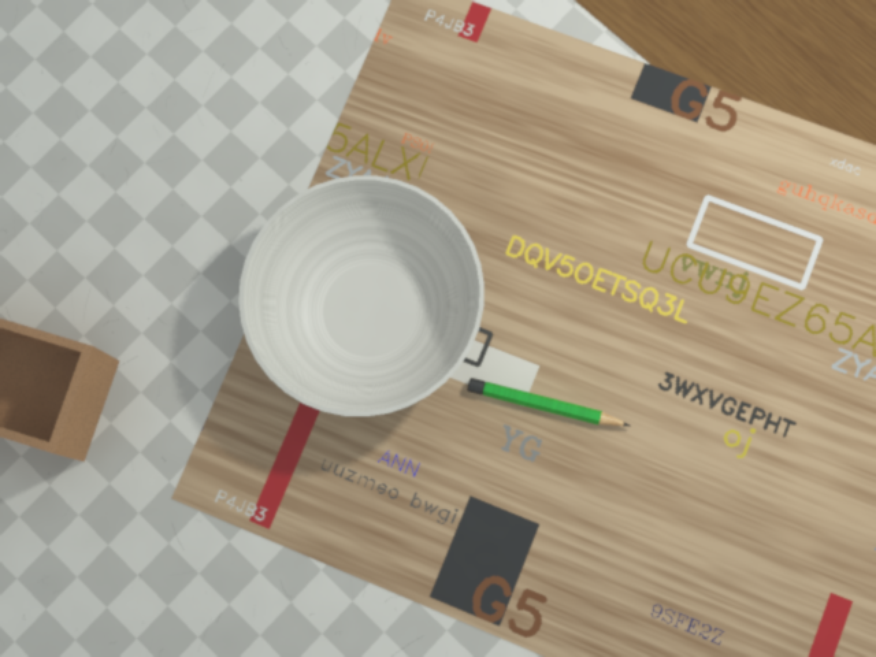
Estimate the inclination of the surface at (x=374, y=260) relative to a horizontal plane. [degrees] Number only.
10
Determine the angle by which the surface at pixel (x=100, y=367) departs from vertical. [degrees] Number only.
0
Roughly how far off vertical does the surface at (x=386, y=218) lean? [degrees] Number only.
38
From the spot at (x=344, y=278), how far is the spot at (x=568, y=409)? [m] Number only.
0.187
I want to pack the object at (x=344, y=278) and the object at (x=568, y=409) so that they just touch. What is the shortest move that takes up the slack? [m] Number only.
0.026
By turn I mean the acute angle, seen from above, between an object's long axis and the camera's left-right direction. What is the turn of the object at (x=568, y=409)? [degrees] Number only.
15
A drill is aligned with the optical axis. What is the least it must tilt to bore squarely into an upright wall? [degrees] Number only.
79
